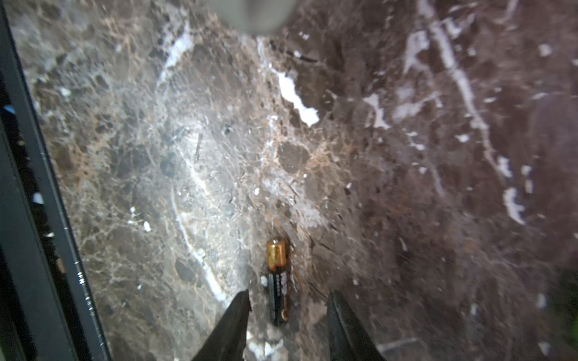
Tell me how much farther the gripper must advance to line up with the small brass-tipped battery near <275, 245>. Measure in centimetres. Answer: 2 cm
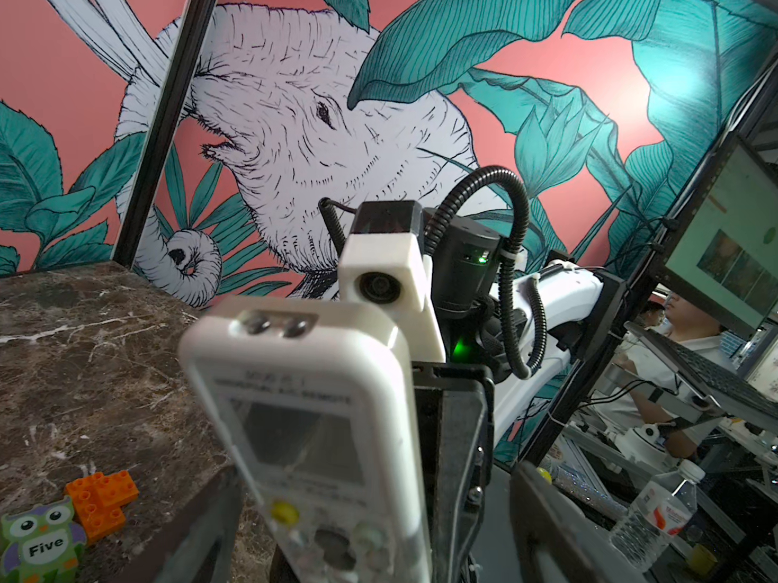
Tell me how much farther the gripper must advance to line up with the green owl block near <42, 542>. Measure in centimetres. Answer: 12 cm
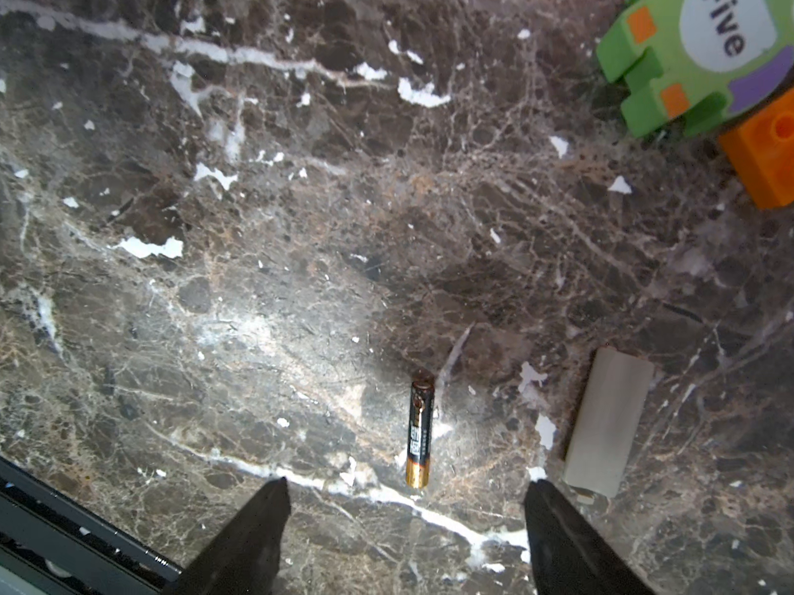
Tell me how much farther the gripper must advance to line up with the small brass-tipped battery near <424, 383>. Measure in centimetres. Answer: 6 cm
